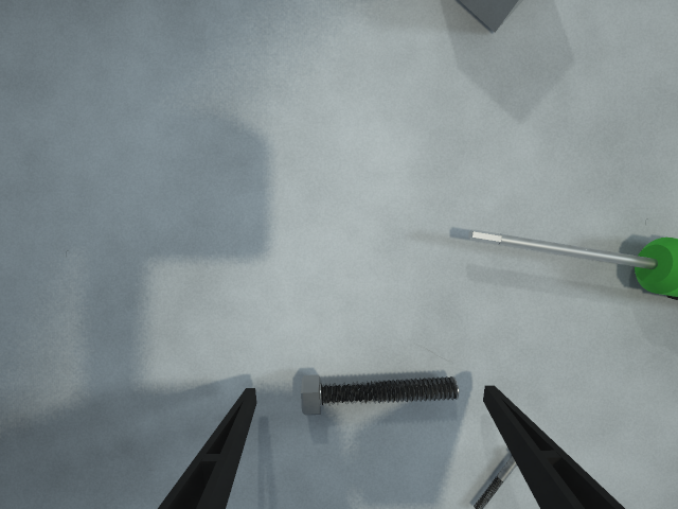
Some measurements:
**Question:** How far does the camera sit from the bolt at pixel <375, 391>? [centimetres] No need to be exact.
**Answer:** 12

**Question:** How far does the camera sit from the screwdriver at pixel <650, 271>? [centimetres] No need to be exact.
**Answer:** 11

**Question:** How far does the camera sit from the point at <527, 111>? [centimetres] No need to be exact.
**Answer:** 12

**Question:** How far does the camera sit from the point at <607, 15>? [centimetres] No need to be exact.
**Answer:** 12

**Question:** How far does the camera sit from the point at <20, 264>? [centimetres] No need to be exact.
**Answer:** 12

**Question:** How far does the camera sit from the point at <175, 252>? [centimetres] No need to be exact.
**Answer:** 12

